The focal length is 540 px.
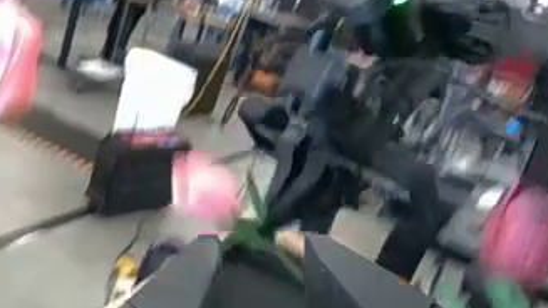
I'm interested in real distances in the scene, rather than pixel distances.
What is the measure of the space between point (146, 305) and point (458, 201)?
1094 millimetres

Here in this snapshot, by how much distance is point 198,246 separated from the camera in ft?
0.321

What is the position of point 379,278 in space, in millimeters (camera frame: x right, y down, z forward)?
(16, 19, 86)

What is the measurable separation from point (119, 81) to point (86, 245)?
2587 millimetres

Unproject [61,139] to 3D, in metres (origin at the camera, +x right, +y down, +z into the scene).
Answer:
(-1.304, -0.088, 3.204)

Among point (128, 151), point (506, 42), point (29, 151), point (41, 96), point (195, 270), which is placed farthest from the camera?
point (41, 96)

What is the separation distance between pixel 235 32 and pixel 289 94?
518.2 centimetres

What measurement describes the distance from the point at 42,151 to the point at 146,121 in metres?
0.635

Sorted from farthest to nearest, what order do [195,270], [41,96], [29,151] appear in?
[41,96] > [29,151] > [195,270]

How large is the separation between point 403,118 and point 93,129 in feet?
11.028

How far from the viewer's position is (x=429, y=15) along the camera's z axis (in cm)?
44.0

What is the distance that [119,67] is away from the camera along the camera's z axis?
477.7cm

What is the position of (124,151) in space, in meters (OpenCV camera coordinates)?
(-0.687, -0.012, 2.435)

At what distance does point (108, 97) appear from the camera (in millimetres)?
4399

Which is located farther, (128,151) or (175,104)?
(175,104)

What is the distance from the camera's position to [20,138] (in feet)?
9.915

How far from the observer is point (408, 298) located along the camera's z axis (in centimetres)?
7.8

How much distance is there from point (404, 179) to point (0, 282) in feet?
5.950

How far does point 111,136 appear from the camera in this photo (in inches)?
96.82

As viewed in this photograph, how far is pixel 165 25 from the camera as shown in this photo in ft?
16.958

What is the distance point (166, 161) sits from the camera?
105.54 inches

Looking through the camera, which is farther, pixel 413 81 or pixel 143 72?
pixel 143 72

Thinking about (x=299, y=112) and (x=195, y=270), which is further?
(x=299, y=112)
